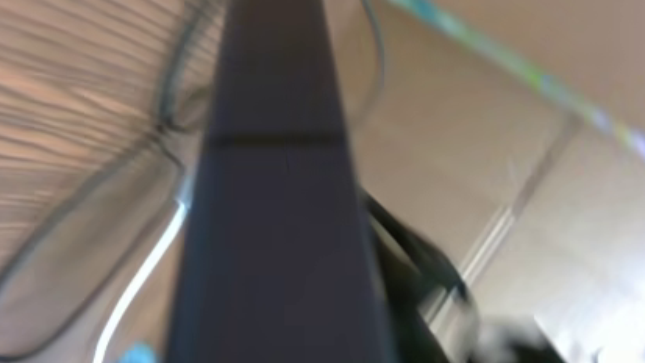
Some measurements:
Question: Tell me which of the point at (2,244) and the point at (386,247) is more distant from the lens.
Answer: The point at (386,247)

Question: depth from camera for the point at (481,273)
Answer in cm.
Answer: 96.7 cm

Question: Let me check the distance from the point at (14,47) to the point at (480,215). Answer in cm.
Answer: 87.4 cm

